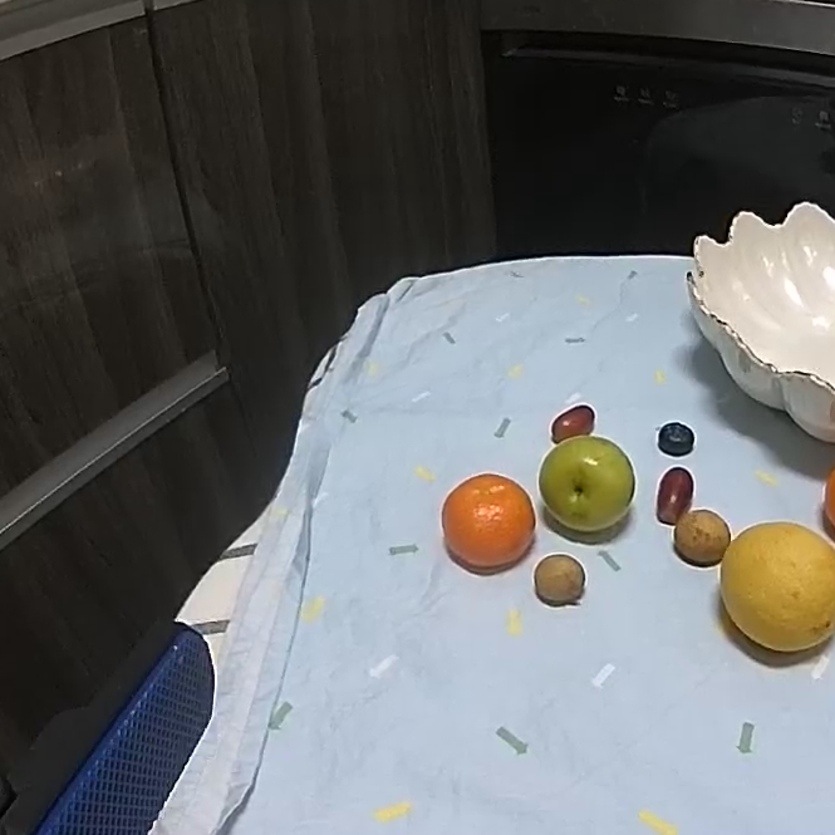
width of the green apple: 4.7 cm
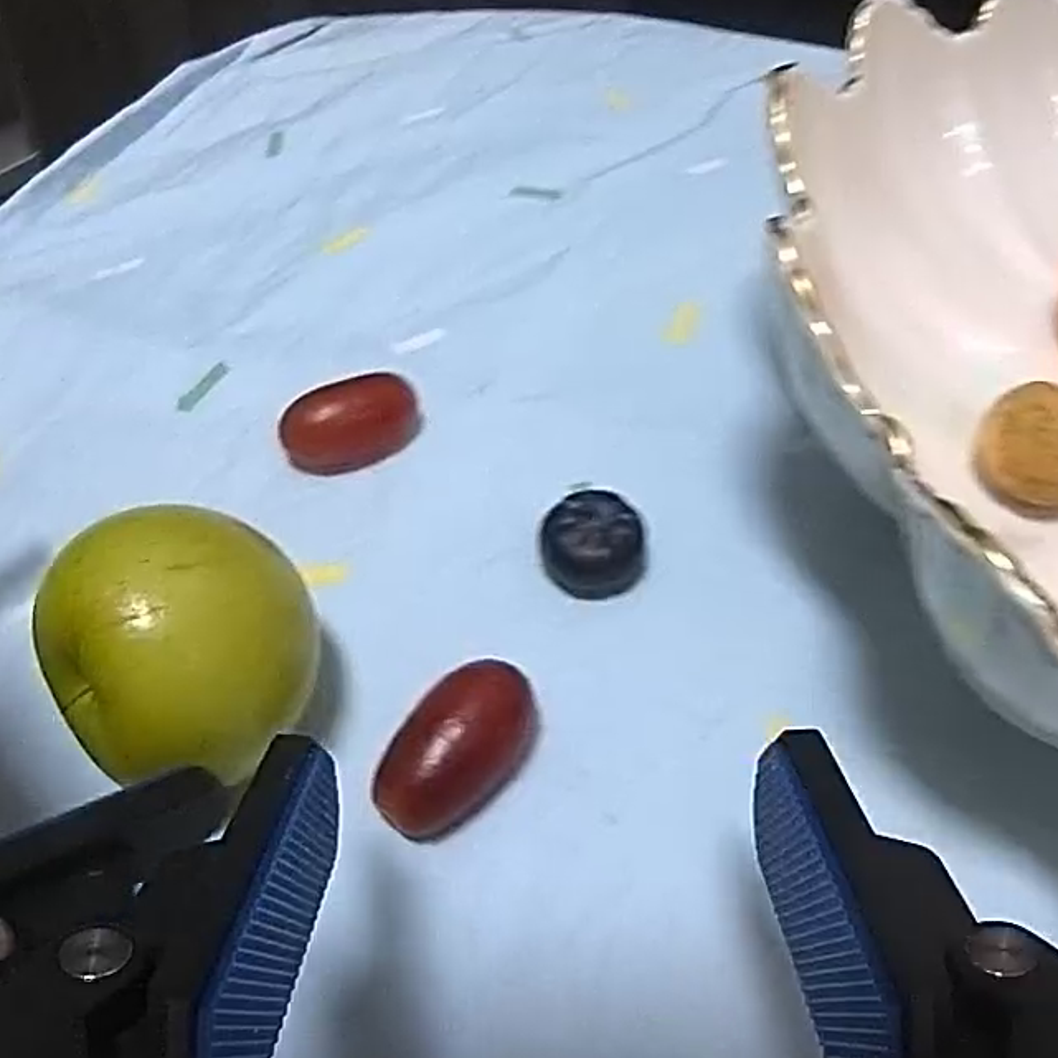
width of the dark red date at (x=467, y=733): 1.9 cm
